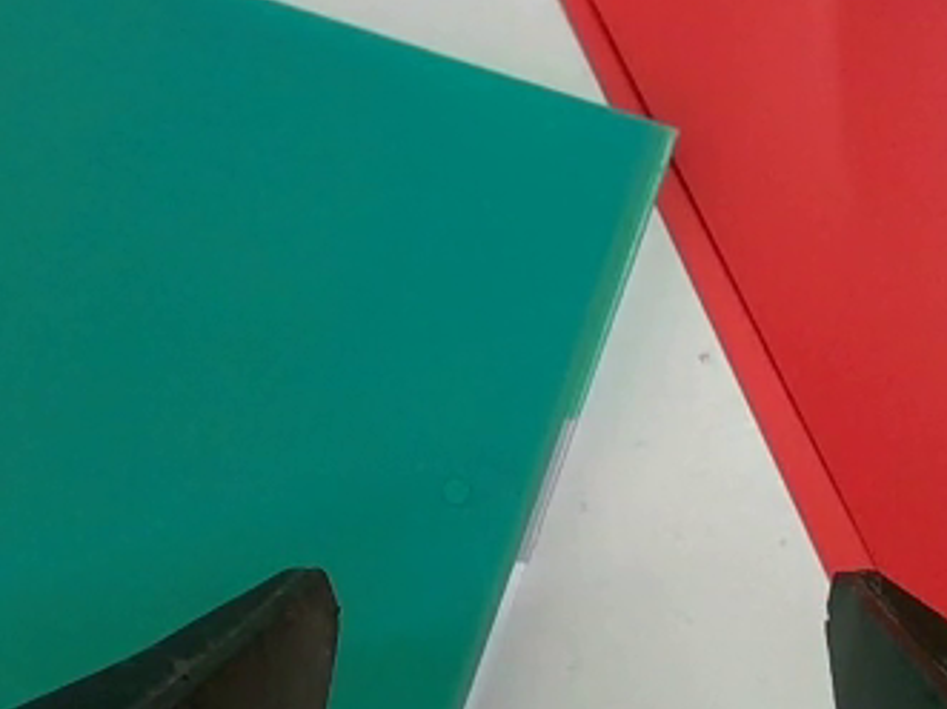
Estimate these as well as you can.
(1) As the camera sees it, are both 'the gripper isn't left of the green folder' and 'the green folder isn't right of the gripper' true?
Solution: Yes
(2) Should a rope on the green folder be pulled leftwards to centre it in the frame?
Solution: No
